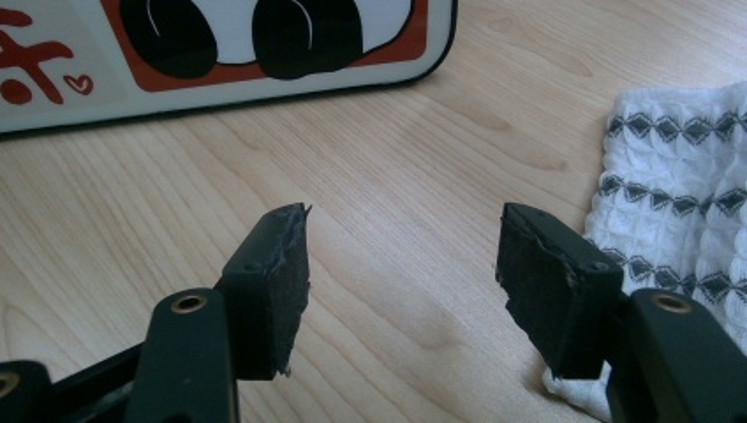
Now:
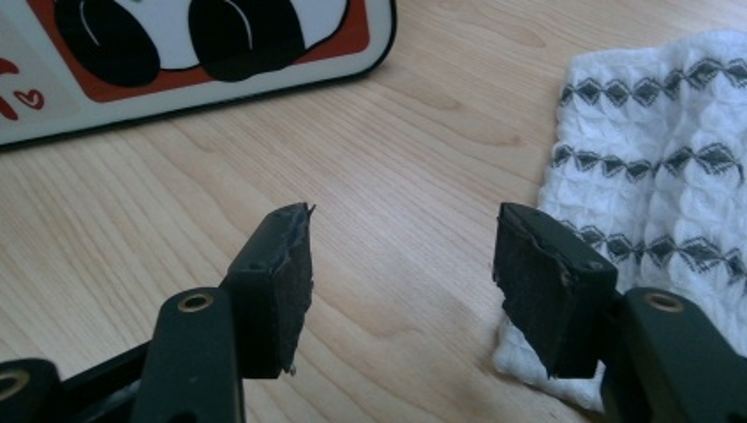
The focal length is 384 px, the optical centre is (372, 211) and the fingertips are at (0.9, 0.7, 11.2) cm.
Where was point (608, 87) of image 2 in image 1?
[659, 122]
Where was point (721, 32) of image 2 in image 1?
out of view
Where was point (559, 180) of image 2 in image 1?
[608, 209]
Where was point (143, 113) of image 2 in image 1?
[191, 105]
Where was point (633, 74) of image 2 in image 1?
[685, 113]
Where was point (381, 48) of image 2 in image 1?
[434, 58]
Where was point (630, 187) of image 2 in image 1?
[675, 221]
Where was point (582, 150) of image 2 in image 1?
[631, 182]
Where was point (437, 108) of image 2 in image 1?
[485, 126]
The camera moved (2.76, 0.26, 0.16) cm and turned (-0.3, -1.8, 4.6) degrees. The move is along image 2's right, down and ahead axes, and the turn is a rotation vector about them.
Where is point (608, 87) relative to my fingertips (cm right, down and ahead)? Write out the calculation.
Same point in image 1: (659, 122)
Lens distortion: small
Corrected for the turn = (659, 122) rotated by (0.3, 1.8, -4.6) degrees = (670, 94)
Parallax in x = 670 - 608 = 62 px
Pixels from centre = 670 - 372 = 298 px
Depth = (focal length × move right - pixels from centre × move ahead) / parallax = (384 × 2.76 - 298 × 0.16) / 62 = (1059.84 - 47.68) / 62 = 1012.16 / 62 = 16.3 cm
Right of the camera = (x - centre x) × depth / focal length = (608 - 372) × 16.3 / 384 = 10.0 cm
Down from the camera = (y - centre y) × depth / focal length = (87 - 211) × 16.3 / 384 = -5.3 cm
From the fingertips = (right, down, depth) - fingertips = (10.0, -5.3, 16.3) - (0.9, 0.7, 11.2) = (9.1, -6.0, 5.1) cm
Between the fingers? no
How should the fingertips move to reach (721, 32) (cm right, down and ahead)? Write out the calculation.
Same point in image 1: out of view, so can't triangulate
Estimated depth ≈ 13.7 cm
Right of the camera = (x - centre x) × depth / focal length = (721 - 372) × 13.7 / 384 = 12.5 cm
Down from the camera = (y - centre y) × depth / focal length = (32 - 211) × 13.7 / 384 = -6.4 cm
From the fingertips = (right, down, depth) - fingertips = (12.5, -6.4, 13.7) - (0.9, 0.7, 11.2) = (11.6, -7.1, 2.5) cm
Between the fingers? no
